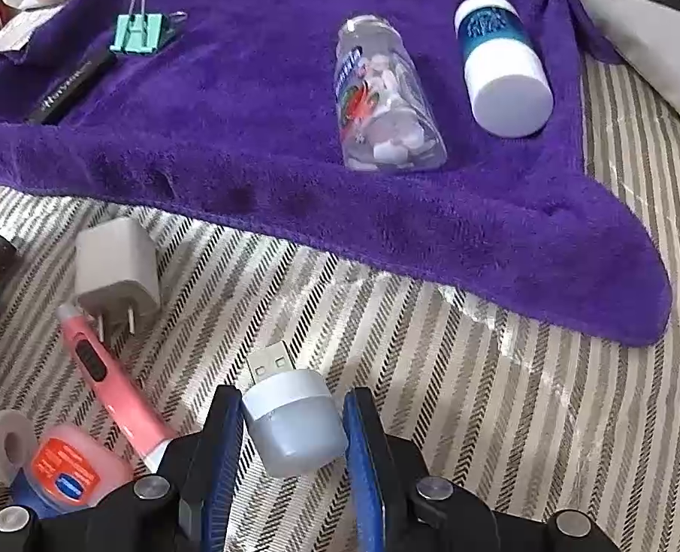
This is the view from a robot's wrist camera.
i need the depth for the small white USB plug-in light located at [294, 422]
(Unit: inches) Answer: About 4.3 inches.
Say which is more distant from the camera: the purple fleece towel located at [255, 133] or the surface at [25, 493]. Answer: The purple fleece towel located at [255, 133].
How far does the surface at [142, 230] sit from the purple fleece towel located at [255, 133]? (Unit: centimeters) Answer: About 7.1 centimeters.
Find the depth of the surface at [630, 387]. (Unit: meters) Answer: About 0.134 meters.
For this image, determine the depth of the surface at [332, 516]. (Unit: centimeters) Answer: About 12.3 centimeters.
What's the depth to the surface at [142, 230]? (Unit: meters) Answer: About 0.160 meters.
